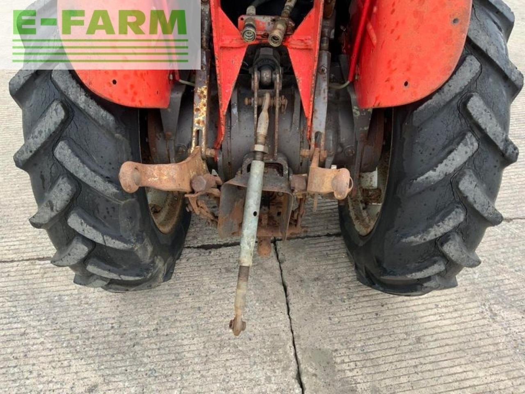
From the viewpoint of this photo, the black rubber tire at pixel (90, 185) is 1956 millimetres away.
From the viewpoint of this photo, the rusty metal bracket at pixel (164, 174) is 1840 millimetres away.
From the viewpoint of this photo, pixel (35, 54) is 2001 millimetres away.
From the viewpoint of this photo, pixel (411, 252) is 2104 millimetres away.
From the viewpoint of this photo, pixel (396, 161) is 2012 millimetres away.
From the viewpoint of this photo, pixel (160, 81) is 1971 millimetres away.
